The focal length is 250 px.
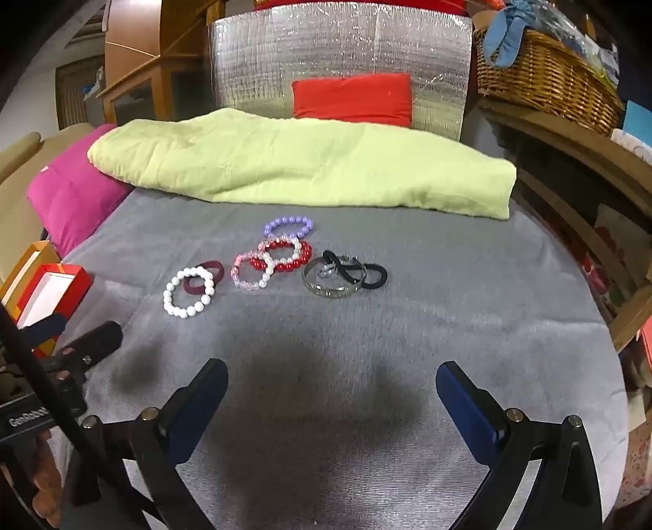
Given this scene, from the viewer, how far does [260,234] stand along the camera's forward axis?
30.8 centimetres

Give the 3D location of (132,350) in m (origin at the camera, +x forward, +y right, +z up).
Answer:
(0.183, -0.194, -0.062)

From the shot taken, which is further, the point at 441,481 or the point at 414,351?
the point at 414,351

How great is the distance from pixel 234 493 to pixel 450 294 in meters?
0.256

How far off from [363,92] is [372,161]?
19.90 inches

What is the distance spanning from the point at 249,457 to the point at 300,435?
0.039 metres

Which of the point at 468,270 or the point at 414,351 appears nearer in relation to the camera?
the point at 414,351

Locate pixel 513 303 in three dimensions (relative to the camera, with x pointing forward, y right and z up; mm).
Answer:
(229, 207, -18)

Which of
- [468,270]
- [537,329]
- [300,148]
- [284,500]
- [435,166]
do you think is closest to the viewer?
[284,500]

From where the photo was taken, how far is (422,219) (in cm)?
34.0

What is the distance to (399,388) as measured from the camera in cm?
16.9

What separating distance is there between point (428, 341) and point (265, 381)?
13.7 centimetres

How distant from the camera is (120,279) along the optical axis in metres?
0.254

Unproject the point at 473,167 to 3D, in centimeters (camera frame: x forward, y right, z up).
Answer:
(31.5, 22.4, 18.8)

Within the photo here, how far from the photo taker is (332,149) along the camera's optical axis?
372 mm

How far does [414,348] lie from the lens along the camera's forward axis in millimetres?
194

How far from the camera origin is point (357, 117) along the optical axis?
65.7cm

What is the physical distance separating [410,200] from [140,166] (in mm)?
500

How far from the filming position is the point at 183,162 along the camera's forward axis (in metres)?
0.339

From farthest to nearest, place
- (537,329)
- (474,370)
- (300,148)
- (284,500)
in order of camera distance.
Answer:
(300,148) > (537,329) > (474,370) > (284,500)

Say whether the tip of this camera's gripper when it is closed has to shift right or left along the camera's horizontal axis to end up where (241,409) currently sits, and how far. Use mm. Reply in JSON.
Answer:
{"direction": "left", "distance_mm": 64}

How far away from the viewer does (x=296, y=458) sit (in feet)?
0.436

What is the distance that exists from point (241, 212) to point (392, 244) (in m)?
0.228

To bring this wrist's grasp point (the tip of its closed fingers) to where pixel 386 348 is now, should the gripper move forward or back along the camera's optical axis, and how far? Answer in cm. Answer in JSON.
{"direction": "forward", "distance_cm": 6.5}

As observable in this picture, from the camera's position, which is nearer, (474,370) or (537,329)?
(474,370)

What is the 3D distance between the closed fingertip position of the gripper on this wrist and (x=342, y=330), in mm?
78

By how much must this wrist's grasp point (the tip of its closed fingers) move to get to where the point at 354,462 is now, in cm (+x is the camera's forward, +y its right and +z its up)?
(0.2, 1.4, -7.5)
